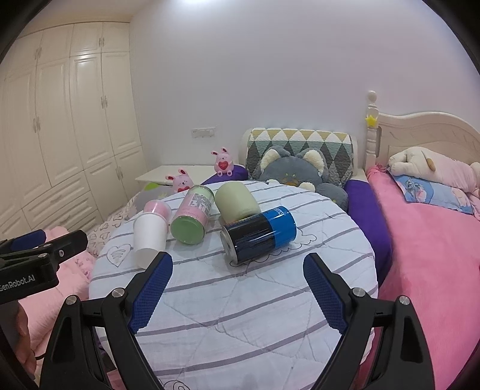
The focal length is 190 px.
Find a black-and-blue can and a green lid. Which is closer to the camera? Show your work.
Black-and-blue can: pixel (247, 238), depth ≈ 25.8 cm
Green lid: pixel (185, 228), depth ≈ 31.5 cm
Comparison: 25.8 < 31.5
Closer: black-and-blue can
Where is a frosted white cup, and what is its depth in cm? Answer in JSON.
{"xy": [150, 228], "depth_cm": 28.8}
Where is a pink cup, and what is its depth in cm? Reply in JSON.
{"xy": [155, 206], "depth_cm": 35.9}
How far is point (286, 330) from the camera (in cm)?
17.0
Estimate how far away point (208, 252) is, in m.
0.31
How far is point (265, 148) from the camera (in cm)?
107.8
